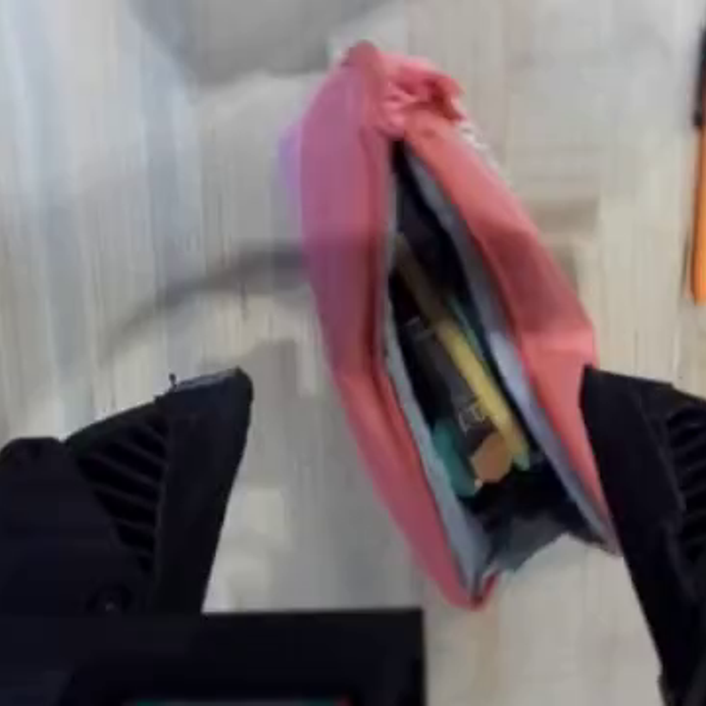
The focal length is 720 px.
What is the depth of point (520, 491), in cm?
33.1
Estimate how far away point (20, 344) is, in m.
0.328
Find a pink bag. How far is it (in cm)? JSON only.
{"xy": [379, 124], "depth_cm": 23.5}
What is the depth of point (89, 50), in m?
0.305
